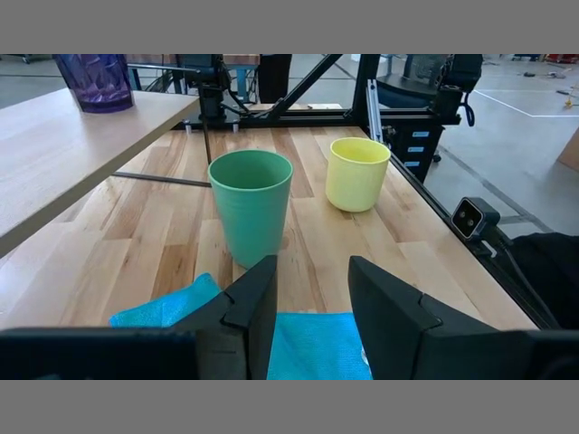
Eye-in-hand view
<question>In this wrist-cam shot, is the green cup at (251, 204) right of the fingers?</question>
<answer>no</answer>
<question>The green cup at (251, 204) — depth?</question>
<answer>approximately 273 millimetres</answer>
